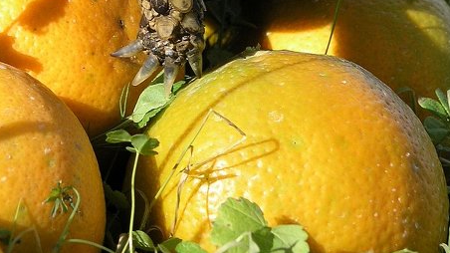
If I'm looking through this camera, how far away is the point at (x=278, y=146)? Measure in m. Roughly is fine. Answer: 0.33m
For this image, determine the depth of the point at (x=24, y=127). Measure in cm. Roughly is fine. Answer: 32cm
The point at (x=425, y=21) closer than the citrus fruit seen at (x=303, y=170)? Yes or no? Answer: No
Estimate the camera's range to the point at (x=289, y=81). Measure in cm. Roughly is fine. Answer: 34cm
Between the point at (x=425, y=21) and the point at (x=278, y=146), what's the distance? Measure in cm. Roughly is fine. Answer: 10cm
